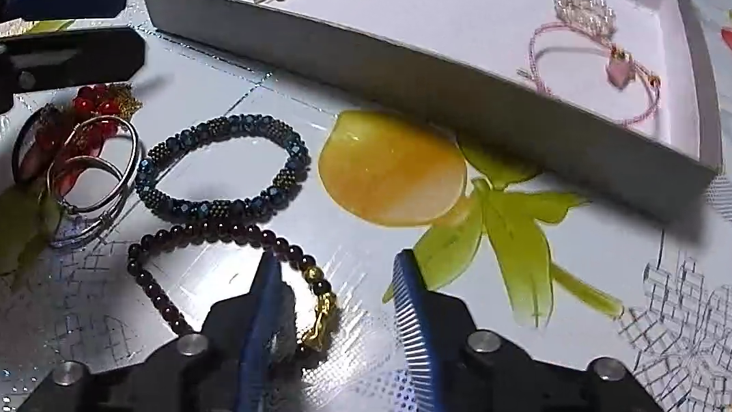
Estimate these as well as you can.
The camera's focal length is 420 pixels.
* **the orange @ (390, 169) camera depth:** 15.5 cm
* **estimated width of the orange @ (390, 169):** 5.6 cm
